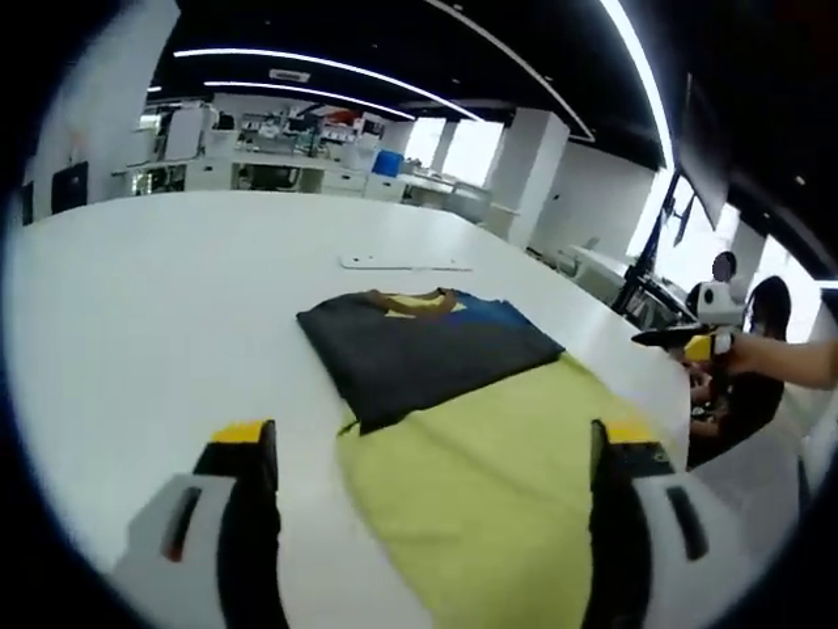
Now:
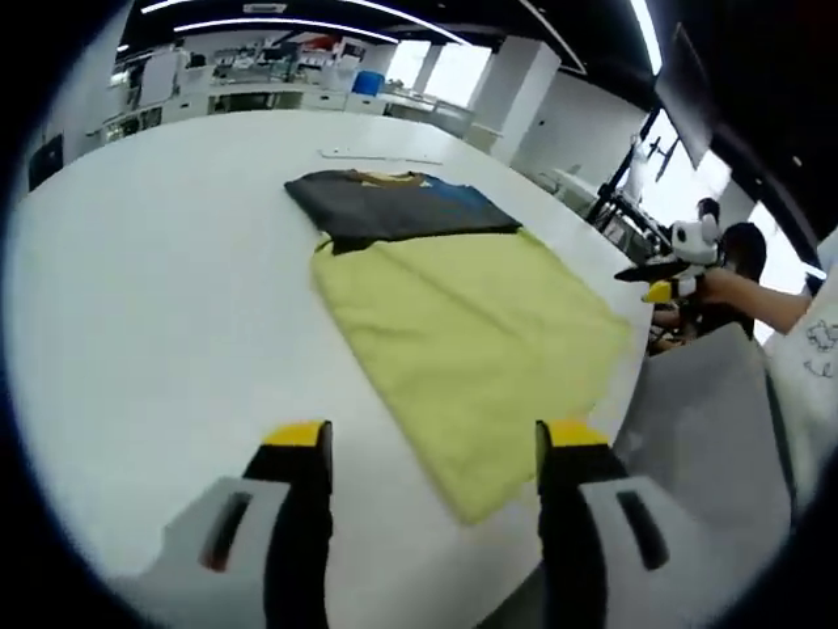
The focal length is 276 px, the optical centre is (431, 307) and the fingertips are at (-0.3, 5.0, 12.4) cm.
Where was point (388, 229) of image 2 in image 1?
[420, 393]
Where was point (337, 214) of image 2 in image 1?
[361, 374]
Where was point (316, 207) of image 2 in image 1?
[336, 361]
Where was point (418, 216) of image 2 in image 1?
[453, 364]
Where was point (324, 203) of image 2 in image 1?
[345, 355]
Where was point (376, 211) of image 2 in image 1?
[406, 364]
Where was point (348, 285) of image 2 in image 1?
[381, 482]
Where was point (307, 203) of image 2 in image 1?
[324, 351]
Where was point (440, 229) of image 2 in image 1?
[479, 380]
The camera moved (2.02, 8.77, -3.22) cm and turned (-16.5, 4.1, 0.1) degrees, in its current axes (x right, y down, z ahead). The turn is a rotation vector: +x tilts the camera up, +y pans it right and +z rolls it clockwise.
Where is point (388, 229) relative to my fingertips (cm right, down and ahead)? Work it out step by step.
In image 1: (420, 393)
Lens distortion: small
Without the rotation = (420, 393) rotated by (16.5, -4.1, -0.1) degrees = (401, 311)
Parallax in y = 311 - 229 = 82 px
Pixels from centre = 311 - 307 = 4 px
Depth = (focal length * move down - pixels from centre * move ahead) / parallax = (276 * 8.77 - 4 * (-3.22)) / 82 = (2420.52 - (-12.88)) / 82 = 2433.4 / 82 = 29.7 cm
Right of the camera ≈ -4.8 cm
Down from the camera ≈ -8.6 cm
From the fingertips = (right, down, depth) - fingertips = (-4.8, -8.6, 29.7) - (-0.3, 5.0, 12.4) = (-4.5, -13.6, 17.3) cm
If I closed now, would that point be between the fingertips? no
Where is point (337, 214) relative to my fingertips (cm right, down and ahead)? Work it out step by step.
In image 1: (361, 374)
Lens distortion: too large to triangulate
Estimated depth ≈ 26.4 cm
Right of the camera ≈ -9.8 cm
Down from the camera ≈ -9.7 cm
From the fingertips = (right, down, depth) - fingertips = (-9.8, -9.7, 26.4) - (-0.3, 5.0, 12.4) = (-9.5, -14.7, 14.0) cm
If I closed now, would that point be between the fingertips? no
